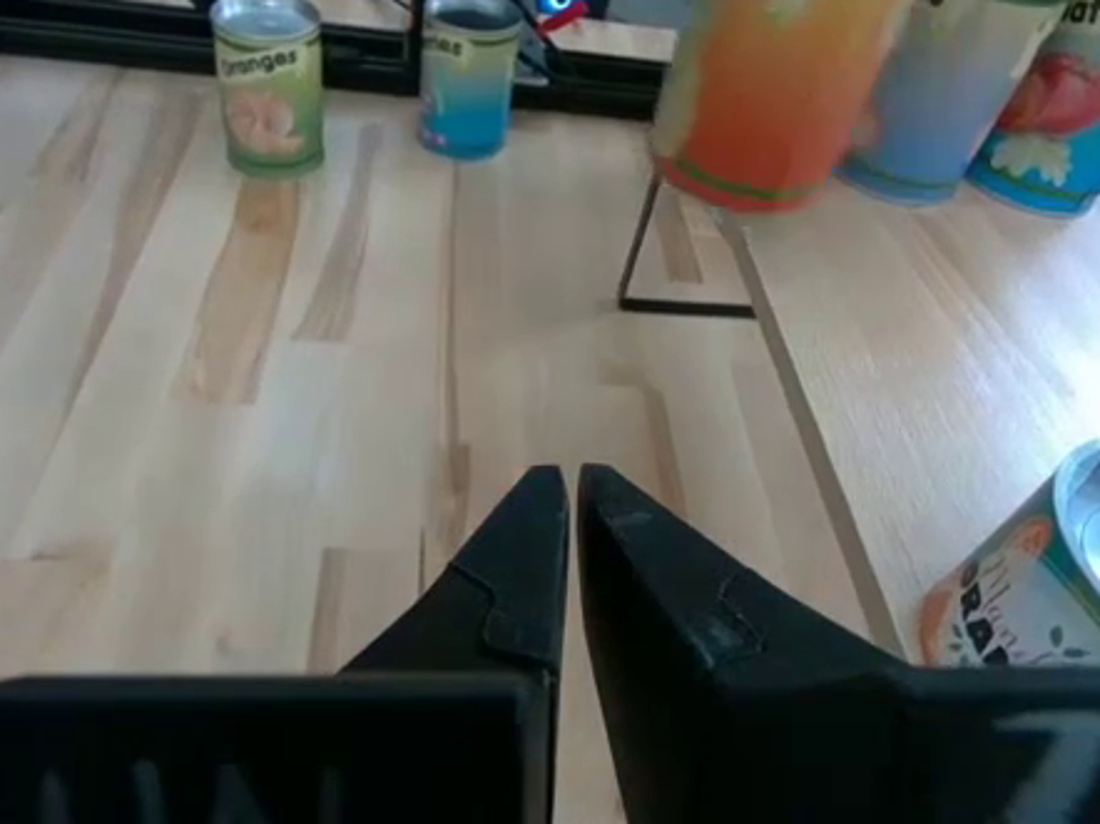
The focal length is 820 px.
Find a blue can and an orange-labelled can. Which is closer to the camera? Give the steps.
Blue can: pixel (471, 16), depth ≈ 54.9 cm
Orange-labelled can: pixel (780, 53), depth ≈ 23.8 cm
Comparison: 23.8 < 54.9
Answer: orange-labelled can
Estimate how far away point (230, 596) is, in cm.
34.3
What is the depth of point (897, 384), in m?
0.273
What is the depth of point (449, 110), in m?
0.569
